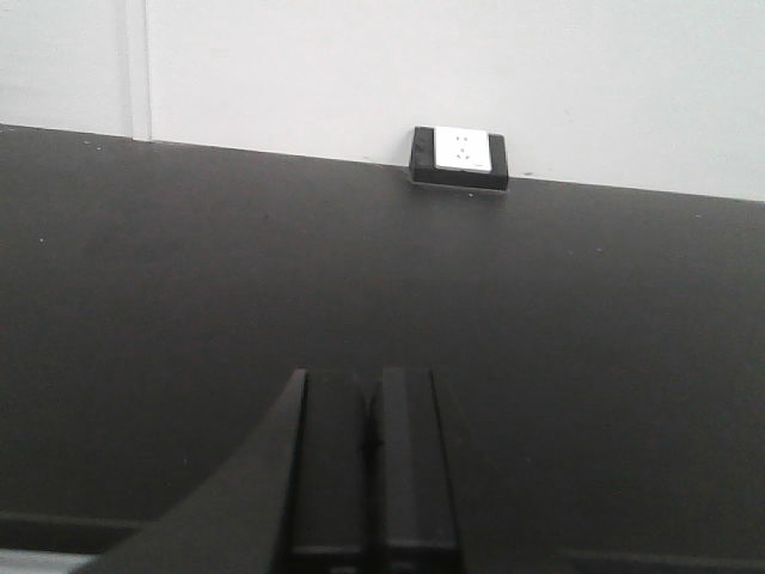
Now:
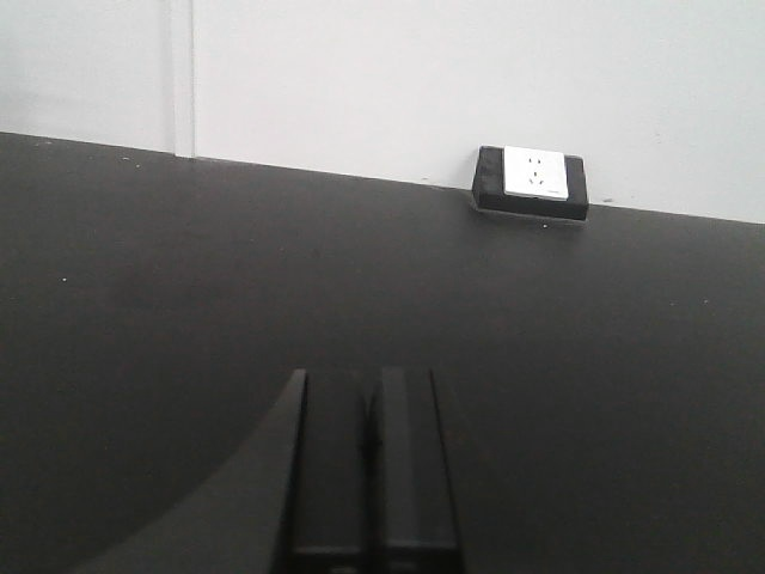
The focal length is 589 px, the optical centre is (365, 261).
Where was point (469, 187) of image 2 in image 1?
[406, 164]
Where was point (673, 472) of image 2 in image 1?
[550, 365]
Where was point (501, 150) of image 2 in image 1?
[432, 129]
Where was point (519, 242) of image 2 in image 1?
[447, 207]
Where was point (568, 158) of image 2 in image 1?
[491, 136]
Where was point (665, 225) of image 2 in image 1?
[575, 193]
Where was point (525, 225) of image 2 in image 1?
[453, 194]
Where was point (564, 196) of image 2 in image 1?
[488, 169]
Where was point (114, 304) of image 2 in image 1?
[89, 258]
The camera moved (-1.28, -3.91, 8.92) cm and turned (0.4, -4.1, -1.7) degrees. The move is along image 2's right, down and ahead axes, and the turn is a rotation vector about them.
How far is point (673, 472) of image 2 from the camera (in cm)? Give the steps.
In image 1: (550, 365)
Lens distortion: small
Corrected for the turn = (550, 365) rotated by (-0.4, 4.1, 1.7) degrees = (594, 378)
Shift in y = 378 - 472 = -94 px
Pixels from centre = 378 - 261 = 117 px
Depth = (focal length * move down - pixels from centre * move ahead) / shift = (589 * (-3.91) - 117 * 8.92) / (-94) = (-2302.99 - 1043.64) / (-94) = -3346.63 / (-94) = 35.6 cm
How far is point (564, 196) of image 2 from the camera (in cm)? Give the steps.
In image 1: (488, 169)
Lens distortion: small
Corrected for the turn = (488, 169) rotated by (-0.4, 4.1, 1.7) degrees = (535, 176)
Shift in x = 535 - 564 = -29 px
Pixels from centre = 535 - 365 = 170 px
Depth = (focal length * move right - pixels from centre * move ahead) / shift = (589 * (-1.28) - 170 * 8.92) / (-29) = (-753.92 - 1516.4) / (-29) = -2270.32 / (-29) = 78.3 cm
